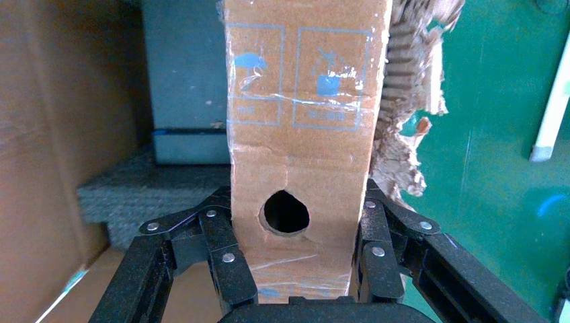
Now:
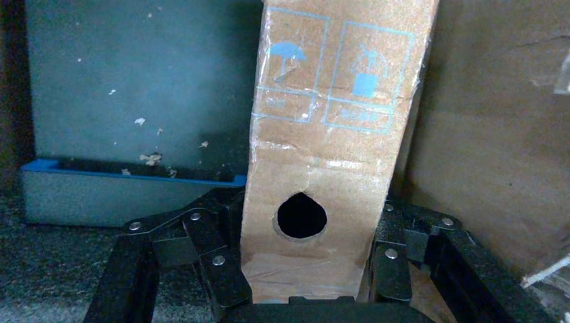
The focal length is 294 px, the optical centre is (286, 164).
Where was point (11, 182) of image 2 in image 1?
[146, 146]
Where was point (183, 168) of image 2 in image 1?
hidden
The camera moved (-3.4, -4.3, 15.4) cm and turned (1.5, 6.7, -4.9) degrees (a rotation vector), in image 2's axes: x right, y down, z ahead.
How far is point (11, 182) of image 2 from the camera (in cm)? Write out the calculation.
Same point in image 1: (146, 146)
Lens distortion: small
Corrected for the turn = (146, 146) rotated by (-1.5, -6.7, 4.9) degrees = (103, 139)
Disparity in x = 103 - 11 = 92 px
Pixels from centre = 103 - 286 = -183 px
Depth = (focal length × move right - pixels from centre × move ahead) / disparity = (294 × (-3.4) - (-183) × 15.4) / 92 = (-999.6 - (-2818.2)) / 92 = 1818.6 / 92 = 19.8 cm
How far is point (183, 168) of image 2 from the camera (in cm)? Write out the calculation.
Same point in image 1: hidden, so can't triangulate
Depth by eye ≈ 21.5 cm
